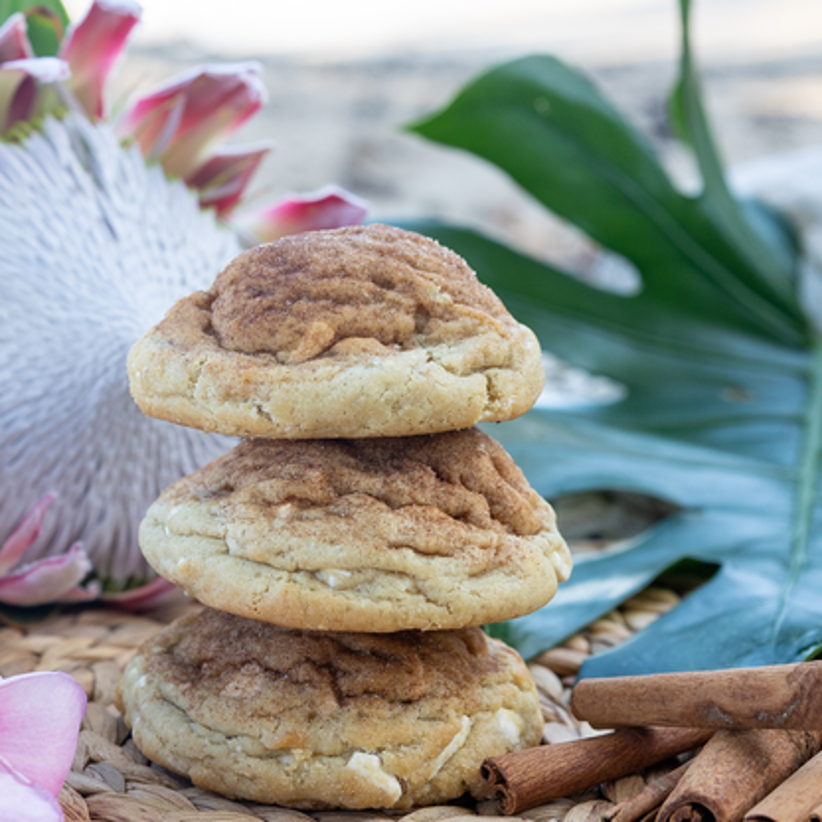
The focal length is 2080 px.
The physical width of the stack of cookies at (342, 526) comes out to 3.7 in.
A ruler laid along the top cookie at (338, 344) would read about 3.5 in.
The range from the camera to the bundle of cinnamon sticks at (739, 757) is 18.7 in.
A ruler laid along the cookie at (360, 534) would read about 3.8 in.
